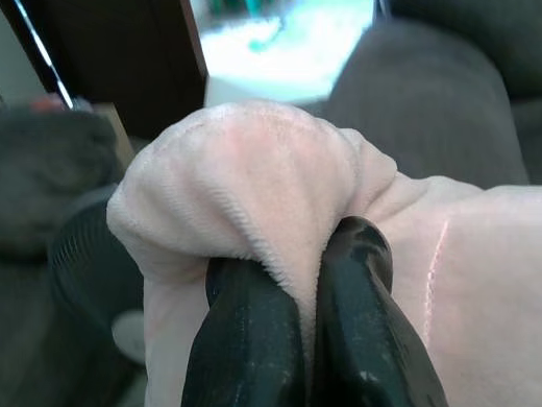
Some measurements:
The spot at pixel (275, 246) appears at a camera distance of 67 millimeters.
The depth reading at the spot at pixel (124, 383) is 849 millimeters.
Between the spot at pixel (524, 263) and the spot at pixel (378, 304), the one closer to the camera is the spot at pixel (378, 304).
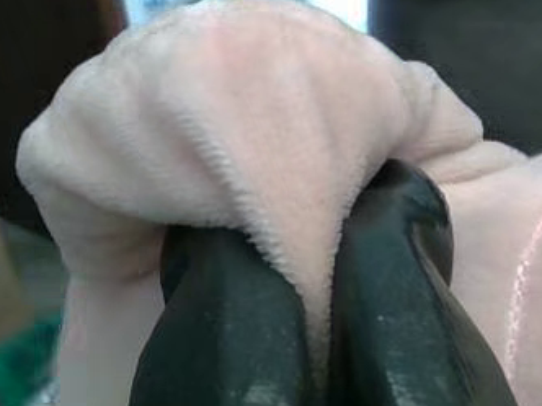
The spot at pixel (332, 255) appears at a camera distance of 70 millimeters.
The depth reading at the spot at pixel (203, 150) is 73 millimeters.
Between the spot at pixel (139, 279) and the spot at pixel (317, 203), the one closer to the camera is the spot at pixel (317, 203).
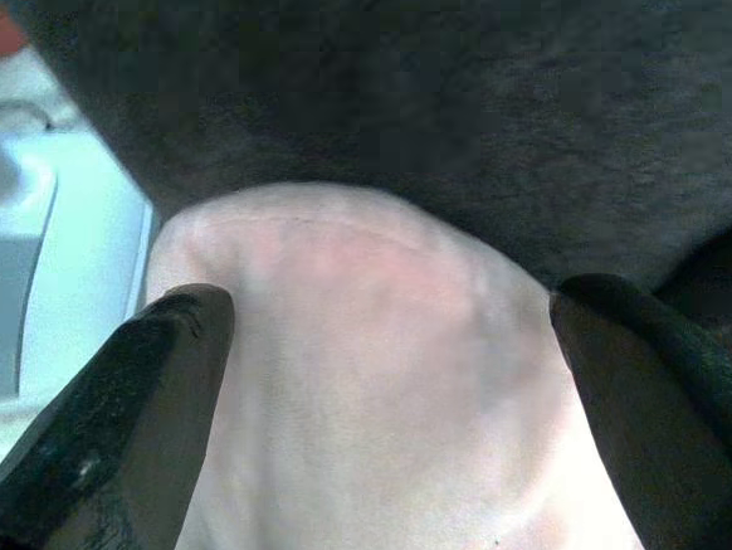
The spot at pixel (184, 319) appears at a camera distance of 77 millimeters.
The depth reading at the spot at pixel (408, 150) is 97 millimeters.
